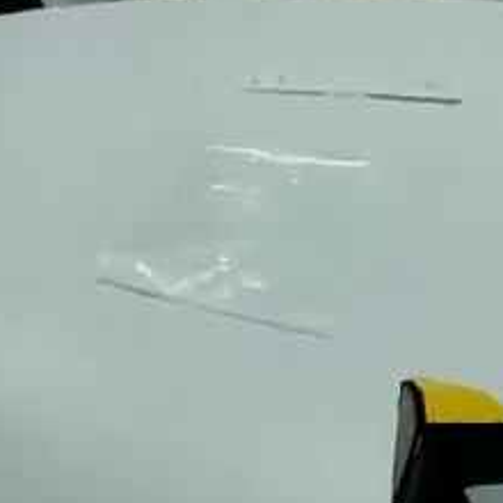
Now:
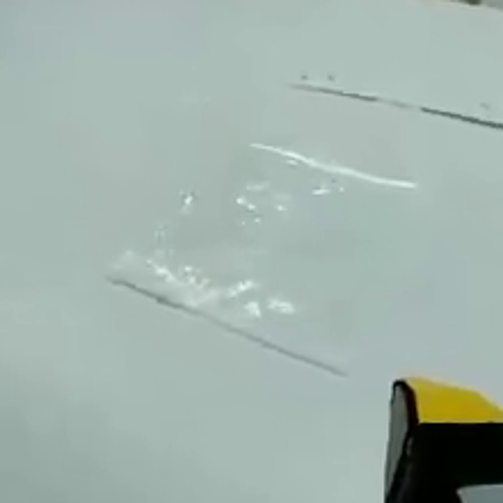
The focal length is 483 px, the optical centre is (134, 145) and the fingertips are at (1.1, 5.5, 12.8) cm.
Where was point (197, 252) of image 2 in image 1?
[171, 248]
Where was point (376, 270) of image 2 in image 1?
[342, 245]
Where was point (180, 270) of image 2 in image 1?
[157, 266]
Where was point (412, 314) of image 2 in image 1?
[383, 279]
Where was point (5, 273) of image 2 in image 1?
out of view
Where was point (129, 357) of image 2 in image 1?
[118, 346]
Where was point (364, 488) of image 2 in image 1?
[365, 448]
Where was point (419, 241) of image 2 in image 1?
[381, 214]
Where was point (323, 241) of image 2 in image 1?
[289, 224]
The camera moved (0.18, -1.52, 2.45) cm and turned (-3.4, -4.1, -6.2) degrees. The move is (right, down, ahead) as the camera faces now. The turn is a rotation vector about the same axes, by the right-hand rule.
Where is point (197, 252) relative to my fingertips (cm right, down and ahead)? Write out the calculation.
Same point in image 1: (171, 248)
Lens distortion: small
Without the rotation = (171, 248) rotated by (3.4, 4.1, 6.2) degrees = (196, 224)
Disparity in y = 224 - 252 = -28 px
Pixels from centre = 224 - 145 = 79 px
Depth = (focal length × move down - pixels from centre × move ahead) / disparity = (483 × (-1.52) - 79 × 2.45) / (-28) = (-734.16 - 193.55) / (-28) = -927.71 / (-28) = 33.1 cm
Right of the camera ≈ 4.4 cm
Down from the camera ≈ 7.5 cm
From the fingertips = (right, down, depth) - fingertips = (4.4, 7.5, 33.1) - (1.1, 5.5, 12.8) = (3.3, 2.0, 20.3) cm
Would closing now pinch that exact spot? no
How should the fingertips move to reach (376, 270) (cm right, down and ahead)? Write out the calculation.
Same point in image 1: (342, 245)
Lens distortion: too large to triangulate
Depth ≈ 29.3 cm
Right of the camera ≈ 16.5 cm
Down from the camera ≈ 8.5 cm
From the fingertips = (right, down, depth) - fingertips = (16.5, 8.5, 29.3) - (1.1, 5.5, 12.8) = (15.4, 3.0, 16.5) cm
Would closing now pinch that exact spot? no
